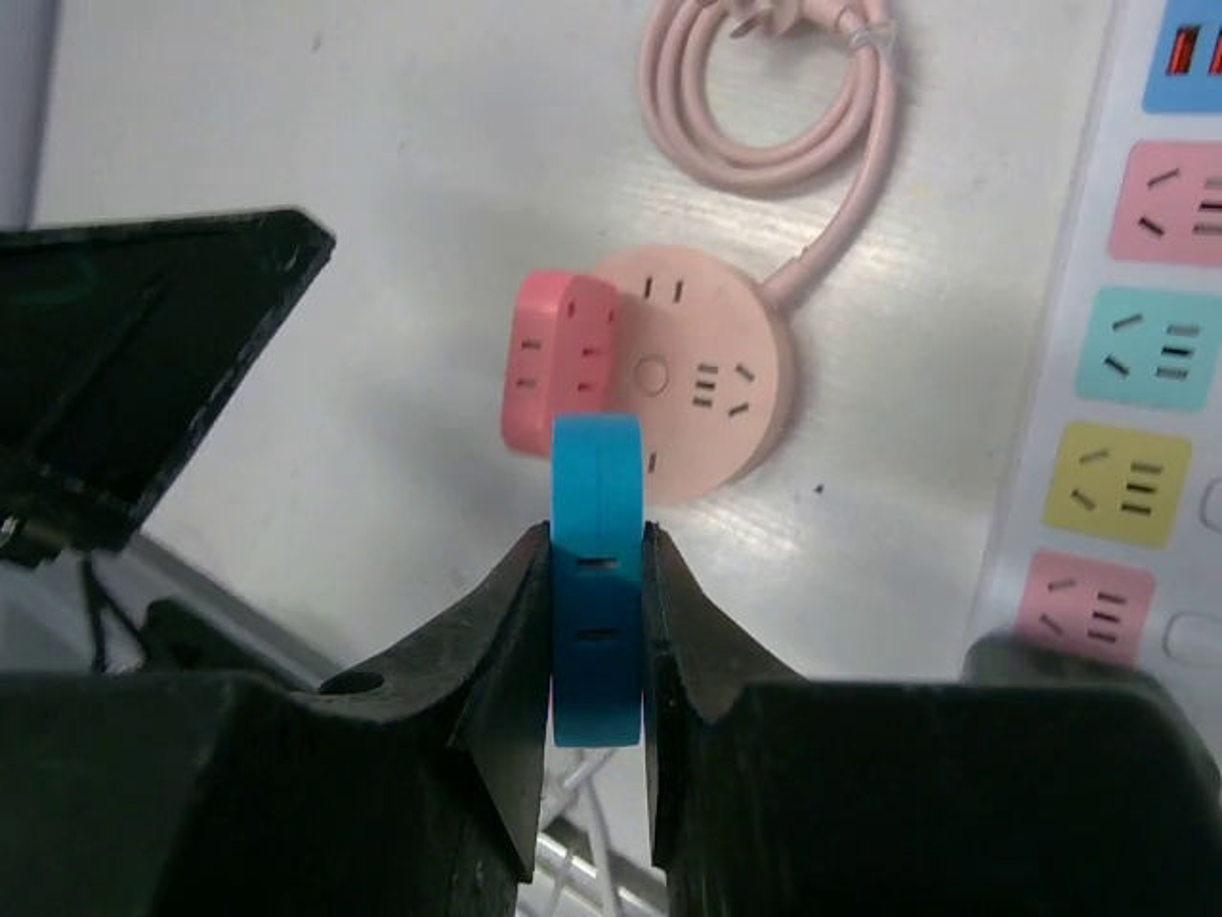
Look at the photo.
A sideways reach starts at the white power strip and ends at the pink adapter cube at 562,342. Which image direction is that, left or right? -> left
From the camera's view, to catch the pink adapter cube at 562,342 before it topples sideways into the white power strip, put the support on its right or left side? -> right
If a waterline drawn on the image rose steadily from its bottom edge, which of the pink adapter cube at 562,342 or the white power strip would it reach last? -> the pink adapter cube
